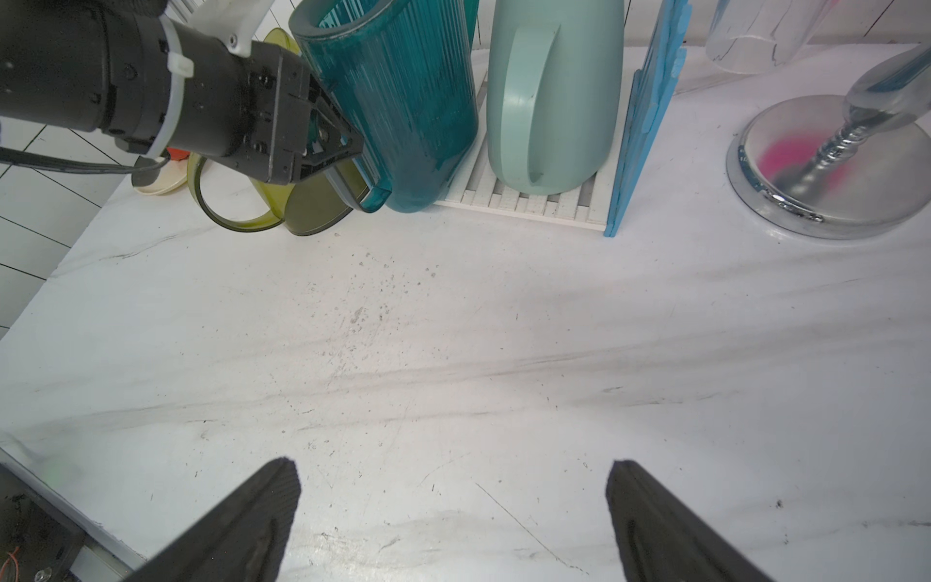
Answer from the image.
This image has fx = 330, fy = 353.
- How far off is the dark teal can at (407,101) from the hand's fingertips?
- around 11.3 inches
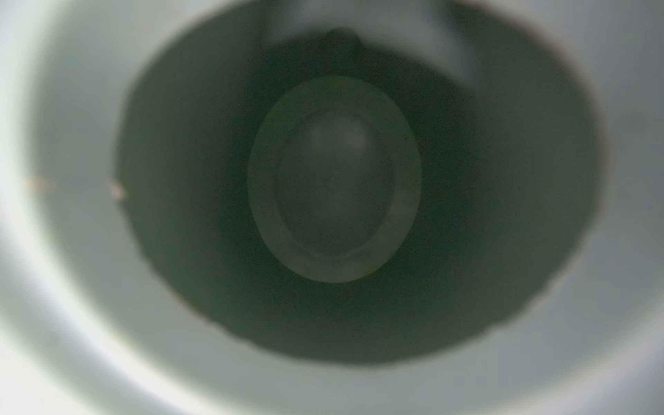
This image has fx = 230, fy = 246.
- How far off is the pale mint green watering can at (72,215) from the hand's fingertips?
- around 3.5 inches
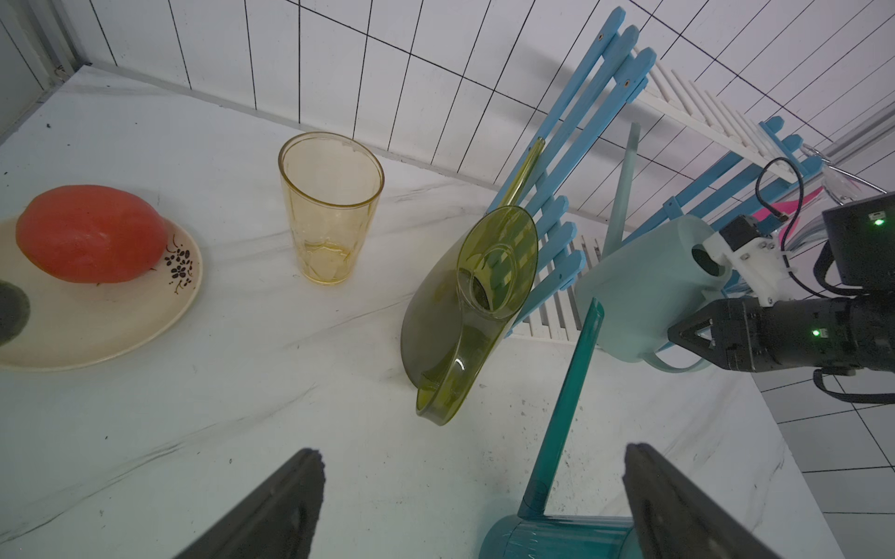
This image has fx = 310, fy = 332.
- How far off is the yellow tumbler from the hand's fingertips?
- around 8.3 inches
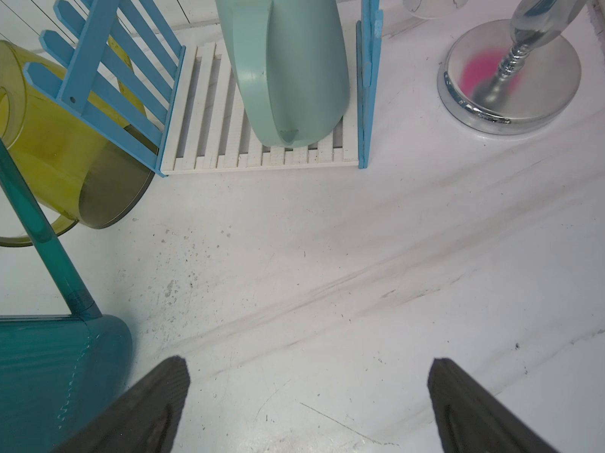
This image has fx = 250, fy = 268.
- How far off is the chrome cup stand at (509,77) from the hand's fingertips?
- around 14.7 inches
